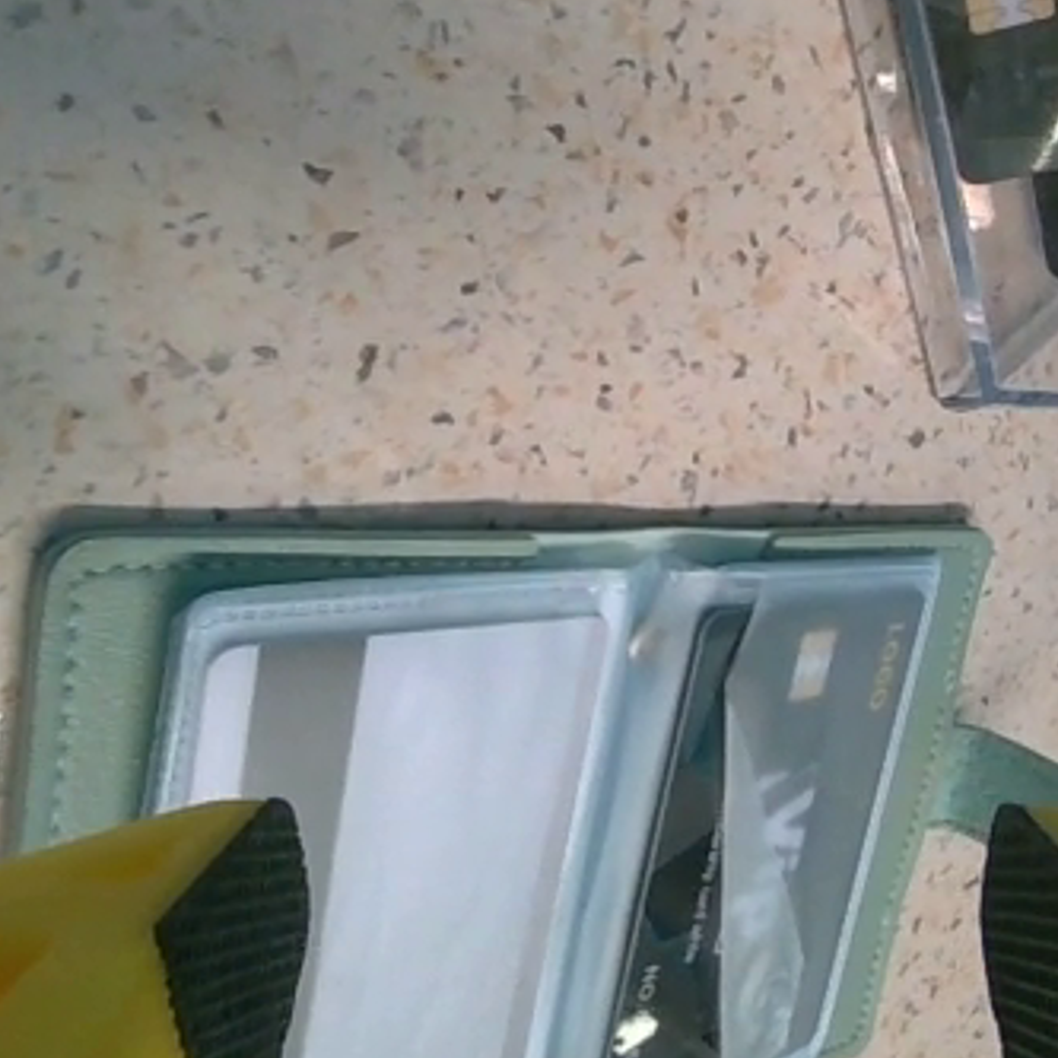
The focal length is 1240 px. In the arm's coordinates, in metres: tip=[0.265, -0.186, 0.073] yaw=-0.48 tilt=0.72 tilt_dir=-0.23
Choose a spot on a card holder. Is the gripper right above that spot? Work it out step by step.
Card holder: pixel (500, 560)
Where the gripper would land: (300, 600)
Gap right in the picture ≈ 0.028 m
Gap up in the picture ≈ -0.004 m
Picture right, in the arm's axes = (cos(yaw), sin(yaw)) = (cos(-0.48), sin(-0.48)) = (0.887, -0.462)
Picture up, in the arm's axes = (-sin(yaw), cos(yaw)) = (0.462, 0.887)
Move = gap right · picture right + gap up · picture up = 0.028 · (0.887, -0.462) + (-0.004) · (0.462, 0.887) = (0.023, -0.016) m
Target = tip + move = (0.265, -0.186) + (0.023, -0.016) = (0.288, -0.202) m
Distance to move = √(0.023² + (-0.016)²) = 0.028 m
Lined up (within 0.02 m)? 0.028 ≥ 0.02, so no
